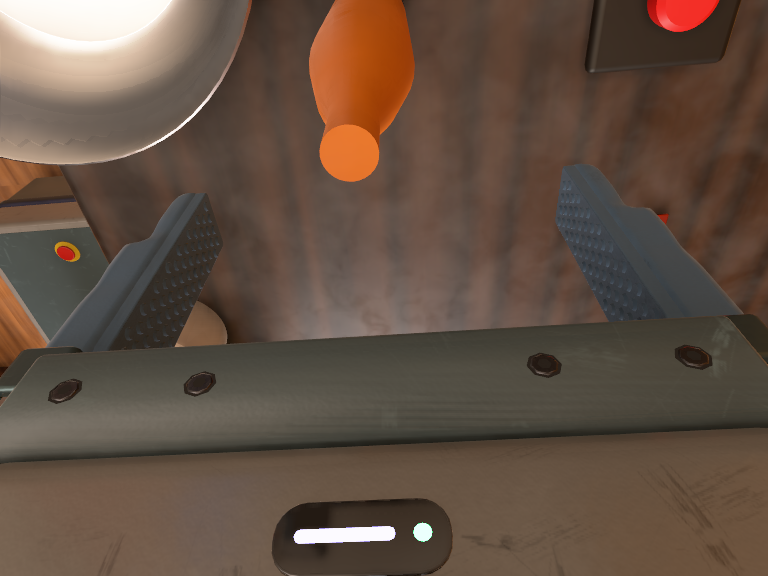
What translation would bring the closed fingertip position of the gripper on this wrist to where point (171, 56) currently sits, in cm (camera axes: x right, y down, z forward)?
(-14.9, -13.6, 18.8)

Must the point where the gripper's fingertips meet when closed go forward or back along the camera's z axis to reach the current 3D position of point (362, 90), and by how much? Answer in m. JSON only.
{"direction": "forward", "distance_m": 0.027}

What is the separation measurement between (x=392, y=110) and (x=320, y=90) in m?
0.031

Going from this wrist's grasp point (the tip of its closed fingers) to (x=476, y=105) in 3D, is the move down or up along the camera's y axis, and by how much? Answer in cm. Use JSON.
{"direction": "up", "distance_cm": 11.8}

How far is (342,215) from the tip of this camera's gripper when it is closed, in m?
0.297

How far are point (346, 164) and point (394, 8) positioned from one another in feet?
0.520

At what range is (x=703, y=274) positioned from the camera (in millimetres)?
104

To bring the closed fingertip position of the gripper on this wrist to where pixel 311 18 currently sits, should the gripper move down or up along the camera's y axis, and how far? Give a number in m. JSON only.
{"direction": "up", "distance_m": 0.166}

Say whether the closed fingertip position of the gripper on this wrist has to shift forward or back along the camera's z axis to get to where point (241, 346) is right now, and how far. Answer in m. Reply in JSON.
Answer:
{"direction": "back", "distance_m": 0.082}

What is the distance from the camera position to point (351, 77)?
0.633 feet

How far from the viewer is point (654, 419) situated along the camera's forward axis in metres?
0.063

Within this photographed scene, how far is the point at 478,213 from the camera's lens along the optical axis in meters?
0.452

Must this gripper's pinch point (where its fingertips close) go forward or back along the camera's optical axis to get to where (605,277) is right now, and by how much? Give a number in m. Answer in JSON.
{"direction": "back", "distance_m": 0.038}

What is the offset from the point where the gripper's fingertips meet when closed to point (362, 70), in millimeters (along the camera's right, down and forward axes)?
(-9, -60, 35)

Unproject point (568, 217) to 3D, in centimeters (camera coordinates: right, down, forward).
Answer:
(5.6, -2.1, 15.0)

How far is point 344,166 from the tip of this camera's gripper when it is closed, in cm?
2.2

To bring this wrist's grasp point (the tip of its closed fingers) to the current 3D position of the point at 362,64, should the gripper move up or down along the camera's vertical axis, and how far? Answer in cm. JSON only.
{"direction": "up", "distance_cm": 6.3}

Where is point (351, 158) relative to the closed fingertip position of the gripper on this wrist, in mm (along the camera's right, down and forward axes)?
(-11, -17, 6)

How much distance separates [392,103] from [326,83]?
2.8 cm

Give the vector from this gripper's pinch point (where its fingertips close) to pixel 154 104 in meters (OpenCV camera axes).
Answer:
(-0.157, -0.099, 0.180)
